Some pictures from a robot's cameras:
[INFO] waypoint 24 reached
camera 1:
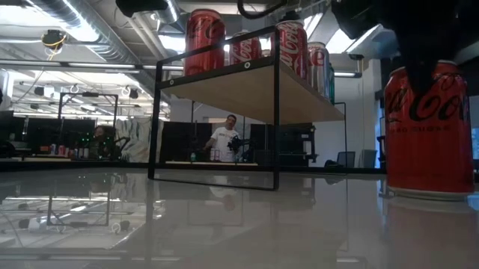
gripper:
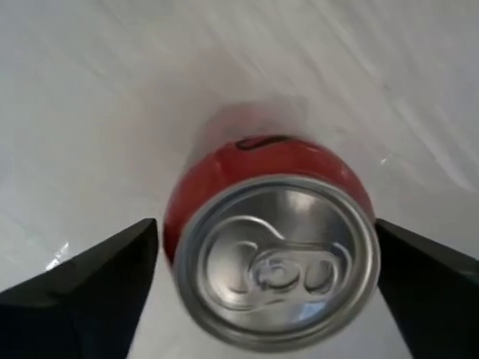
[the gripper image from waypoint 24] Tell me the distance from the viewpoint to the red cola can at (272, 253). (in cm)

9.0

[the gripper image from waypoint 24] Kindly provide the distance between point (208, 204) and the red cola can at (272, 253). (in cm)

2.3

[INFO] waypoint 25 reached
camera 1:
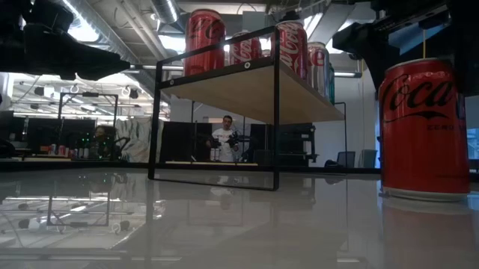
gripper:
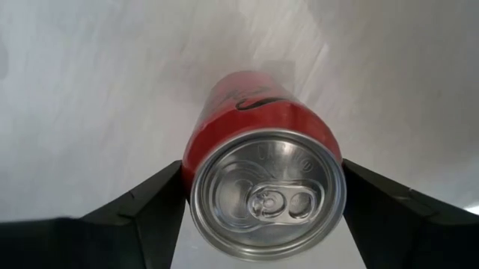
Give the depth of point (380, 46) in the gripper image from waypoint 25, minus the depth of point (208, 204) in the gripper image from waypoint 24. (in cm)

10.1

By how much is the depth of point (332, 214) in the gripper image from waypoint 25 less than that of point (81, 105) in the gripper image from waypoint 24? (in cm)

10.8

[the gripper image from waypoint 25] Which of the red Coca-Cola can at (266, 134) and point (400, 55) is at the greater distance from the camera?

point (400, 55)

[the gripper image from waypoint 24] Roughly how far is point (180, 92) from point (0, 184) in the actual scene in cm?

13.3

